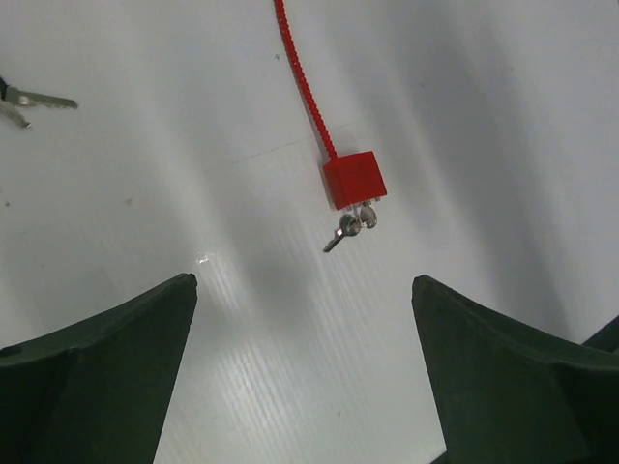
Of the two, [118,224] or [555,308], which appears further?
[555,308]

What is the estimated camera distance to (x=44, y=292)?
18.9cm

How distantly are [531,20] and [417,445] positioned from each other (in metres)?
0.360

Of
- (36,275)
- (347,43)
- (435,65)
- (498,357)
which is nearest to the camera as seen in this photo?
(498,357)

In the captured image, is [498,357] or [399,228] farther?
[399,228]

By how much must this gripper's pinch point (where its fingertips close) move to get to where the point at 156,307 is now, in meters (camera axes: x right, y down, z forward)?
(-0.044, 0.003, -0.035)

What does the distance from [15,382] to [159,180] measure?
0.166 meters

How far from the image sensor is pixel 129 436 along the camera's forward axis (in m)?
0.098

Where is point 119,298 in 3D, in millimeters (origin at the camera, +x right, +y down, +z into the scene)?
(-103, 33, 200)

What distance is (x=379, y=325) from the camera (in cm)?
25.3

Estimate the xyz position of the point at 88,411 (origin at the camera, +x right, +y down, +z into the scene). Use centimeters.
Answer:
(-4.8, 3.7, 7.9)

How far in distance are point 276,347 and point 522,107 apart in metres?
0.279

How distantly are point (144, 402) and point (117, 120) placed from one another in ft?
0.529

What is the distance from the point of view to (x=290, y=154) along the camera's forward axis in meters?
0.240

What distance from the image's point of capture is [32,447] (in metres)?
0.066

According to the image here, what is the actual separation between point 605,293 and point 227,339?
0.335 meters

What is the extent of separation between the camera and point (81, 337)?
0.282 ft

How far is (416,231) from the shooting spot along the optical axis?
0.880ft

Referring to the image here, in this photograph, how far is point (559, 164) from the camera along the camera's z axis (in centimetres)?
32.4

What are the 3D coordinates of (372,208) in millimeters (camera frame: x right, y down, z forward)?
(42, -20, 258)

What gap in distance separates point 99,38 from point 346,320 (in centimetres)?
22.0

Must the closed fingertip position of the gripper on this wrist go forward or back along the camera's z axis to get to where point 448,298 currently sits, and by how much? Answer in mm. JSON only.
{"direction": "back", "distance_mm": 30}

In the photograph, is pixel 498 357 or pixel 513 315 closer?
pixel 498 357

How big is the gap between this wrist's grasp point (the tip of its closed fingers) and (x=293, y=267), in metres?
0.086

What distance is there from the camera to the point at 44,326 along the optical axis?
0.616ft

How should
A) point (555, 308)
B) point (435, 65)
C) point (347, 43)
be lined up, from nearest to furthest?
point (347, 43) < point (435, 65) < point (555, 308)

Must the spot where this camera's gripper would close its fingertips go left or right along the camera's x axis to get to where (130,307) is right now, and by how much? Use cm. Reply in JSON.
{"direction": "left", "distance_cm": 4.9}
